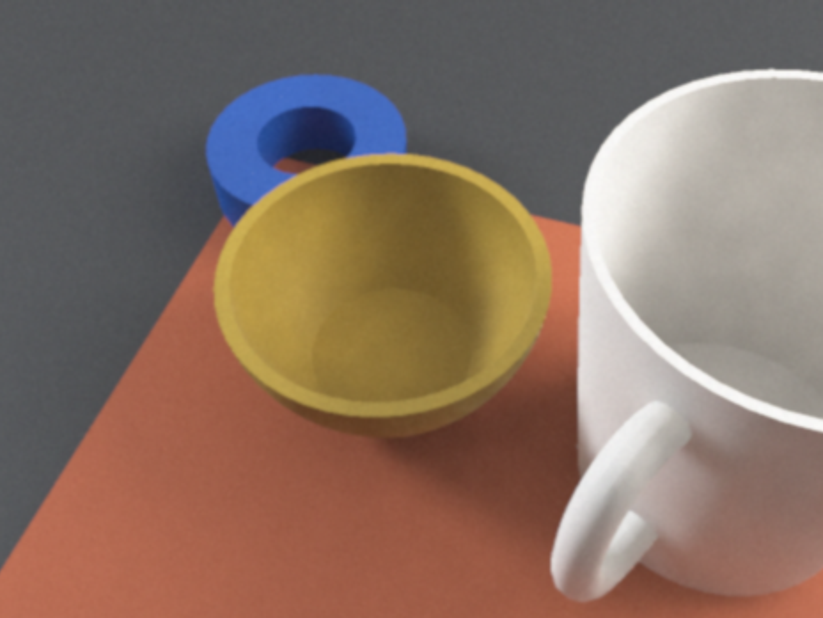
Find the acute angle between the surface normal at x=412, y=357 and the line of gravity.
0 degrees

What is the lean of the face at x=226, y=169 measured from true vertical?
89 degrees

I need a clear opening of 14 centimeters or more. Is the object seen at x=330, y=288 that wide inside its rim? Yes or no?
No

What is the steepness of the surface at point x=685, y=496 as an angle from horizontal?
85 degrees

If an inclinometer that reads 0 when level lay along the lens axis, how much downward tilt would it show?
53 degrees

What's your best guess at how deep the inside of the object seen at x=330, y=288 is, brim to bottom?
4 centimeters

